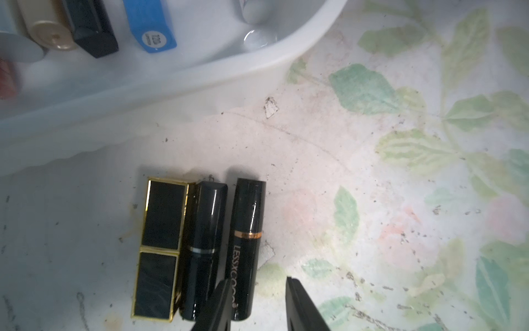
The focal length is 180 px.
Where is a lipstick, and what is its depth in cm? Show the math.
Location: (250, 190)
Edge pixels: (228, 248), (258, 251)
Apparent size = √((258 − 228)² + (251 − 248)²) = 30 px
Physical size ≈ 1.8 cm
Distance = focal length × physical size ÷ apparent size = 180 × 1.8 ÷ 30 = 10.8 cm
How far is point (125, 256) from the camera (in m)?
0.121
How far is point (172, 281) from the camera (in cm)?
10.3
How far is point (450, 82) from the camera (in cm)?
12.9
